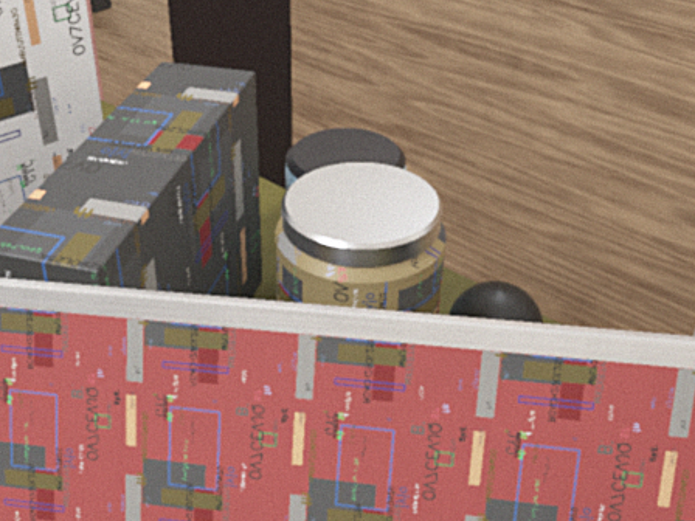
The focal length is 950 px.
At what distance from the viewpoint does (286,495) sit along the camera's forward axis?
13.57 inches

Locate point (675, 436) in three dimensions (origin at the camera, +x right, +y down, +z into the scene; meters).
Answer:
(0.108, 0.059, 0.328)

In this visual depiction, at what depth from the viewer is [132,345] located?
0.338m

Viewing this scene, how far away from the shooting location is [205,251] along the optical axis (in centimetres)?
54.1

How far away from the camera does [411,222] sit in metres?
0.482

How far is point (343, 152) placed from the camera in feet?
1.948

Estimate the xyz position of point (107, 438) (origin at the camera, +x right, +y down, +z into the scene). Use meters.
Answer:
(-0.089, 0.066, 0.346)

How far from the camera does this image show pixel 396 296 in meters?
0.483

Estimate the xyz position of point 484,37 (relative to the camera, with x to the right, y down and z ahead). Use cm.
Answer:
(13.0, -21.4, 94.6)

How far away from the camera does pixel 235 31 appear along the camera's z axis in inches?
79.12

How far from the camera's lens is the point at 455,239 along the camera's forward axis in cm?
108.8

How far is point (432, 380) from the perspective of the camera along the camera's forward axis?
33.1 cm
